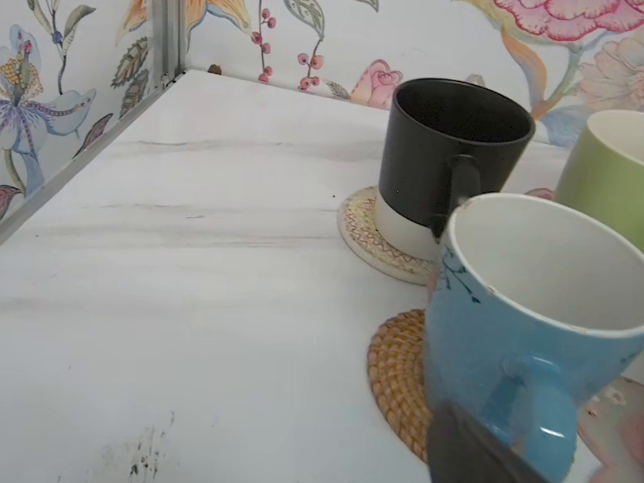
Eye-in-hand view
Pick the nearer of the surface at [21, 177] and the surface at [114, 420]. surface at [114, 420]
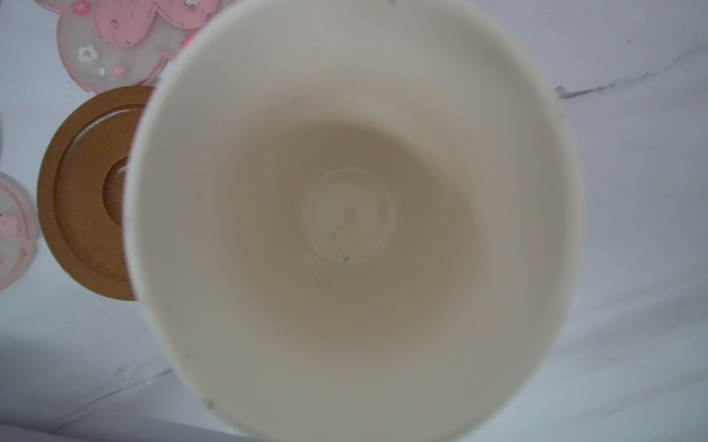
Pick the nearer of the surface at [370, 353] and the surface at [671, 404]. surface at [370, 353]
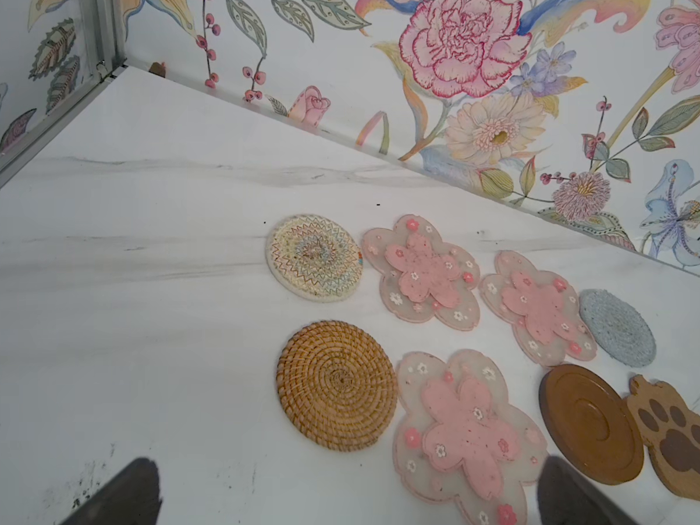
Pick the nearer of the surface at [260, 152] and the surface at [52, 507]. surface at [52, 507]
